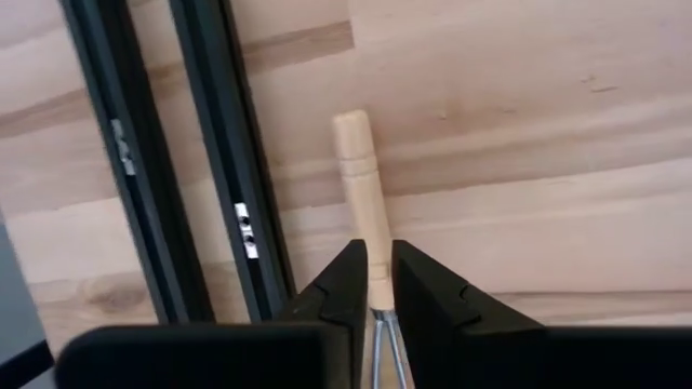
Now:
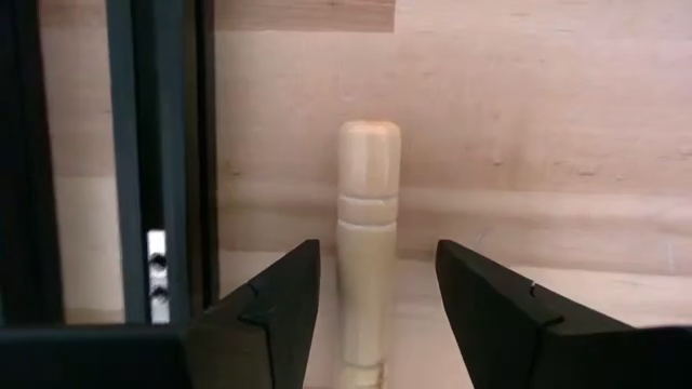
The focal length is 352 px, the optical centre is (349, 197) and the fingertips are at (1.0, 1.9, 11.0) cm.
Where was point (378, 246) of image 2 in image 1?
[368, 187]
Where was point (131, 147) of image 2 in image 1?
[217, 157]
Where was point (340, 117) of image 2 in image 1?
[333, 111]
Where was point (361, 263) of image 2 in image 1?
[359, 199]
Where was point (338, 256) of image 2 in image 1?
[346, 199]
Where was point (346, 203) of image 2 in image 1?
[344, 165]
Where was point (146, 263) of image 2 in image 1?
[238, 223]
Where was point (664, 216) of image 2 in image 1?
[577, 130]
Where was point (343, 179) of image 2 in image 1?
[338, 151]
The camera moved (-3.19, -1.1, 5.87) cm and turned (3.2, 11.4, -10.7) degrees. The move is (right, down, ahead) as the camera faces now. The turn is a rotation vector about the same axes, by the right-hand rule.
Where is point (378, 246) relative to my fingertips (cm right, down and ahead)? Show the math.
Match in image 1: (368, 187)
Lens distortion: small
Corrected for the turn = (368, 187) rotated by (-3.2, -11.4, 10.7) degrees = (298, 204)
Parallax in x = 298 − 378 = -80 px
Pixels from centre = 298 − 349 = -51 px
Depth = (focal length × move right − pixels from centre × move ahead) / parallax = (352 × (-3.19) − (-51) × 5.87) / (-80) = (-1122.88 − (-299.37)) / (-80) = -823.51 / (-80) = 10.3 cm
Right of the camera = (x − centre x) × depth / focal length = (378 − 349) × 10.3 / 352 = 0.8 cm
Down from the camera = (y − centre y) × depth / focal length = (246 − 197) × 10.3 / 352 = 1.4 cm
Offset = (right, down, depth) − fingertips = (0.8, 1.4, 10.3) − (1.0, 1.9, 11.0) = (-0.2, -0.5, -0.7) cm
Between the fingers? yes
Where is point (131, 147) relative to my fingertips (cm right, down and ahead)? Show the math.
Match in image 1: (217, 157)
Lens distortion: small
Corrected for the turn = (217, 157) rotated by (-3.2, -11.4, 10.7) degrees = (140, 141)
Parallax in x = 140 − 131 = 9 px, too small to triangulate
Estimated depth ≈ 9.7 cm
Right of the camera = (x − centre x) × depth / focal length = (131 − 349) × 9.7 / 352 = -6.0 cm
Down from the camera = (y − centre y) × depth / focal length = (147 − 197) × 9.7 / 352 = -1.4 cm
Offset = (right, down, depth) − fingertips = (-6.0, -1.4, 9.7) − (1.0, 1.9, 11.0) = (-7.0, -3.3, -1.3) cm
Between the fingers? no
